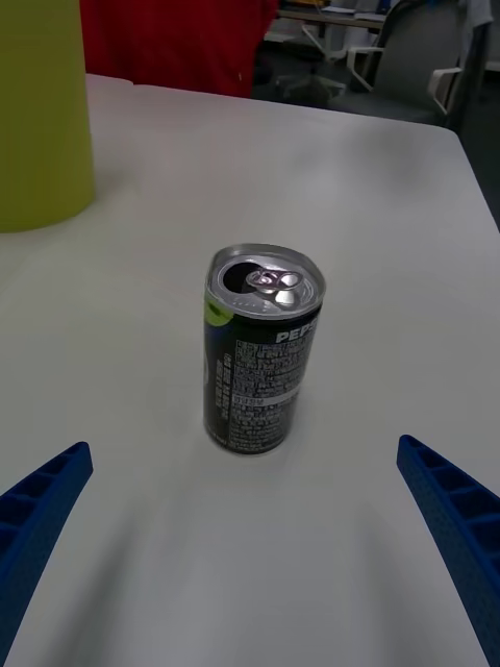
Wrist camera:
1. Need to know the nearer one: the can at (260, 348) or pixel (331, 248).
The can at (260, 348).
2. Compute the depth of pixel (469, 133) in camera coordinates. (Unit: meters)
About 2.654 m.
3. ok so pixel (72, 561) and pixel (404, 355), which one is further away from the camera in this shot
Pixel (404, 355).
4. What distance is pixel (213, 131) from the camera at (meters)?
About 0.615 m.
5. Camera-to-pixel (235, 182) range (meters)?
About 0.488 m.
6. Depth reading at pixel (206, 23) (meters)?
About 0.786 m.
